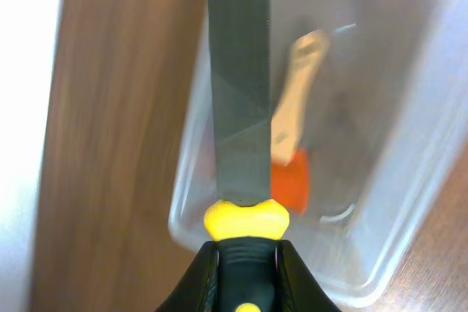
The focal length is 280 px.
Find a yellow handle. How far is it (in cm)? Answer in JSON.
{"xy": [233, 221], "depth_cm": 8.4}
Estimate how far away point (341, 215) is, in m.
0.32
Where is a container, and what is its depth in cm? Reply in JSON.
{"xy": [419, 55], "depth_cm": 26.5}
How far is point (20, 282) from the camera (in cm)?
44.9
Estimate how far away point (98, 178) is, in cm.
38.0
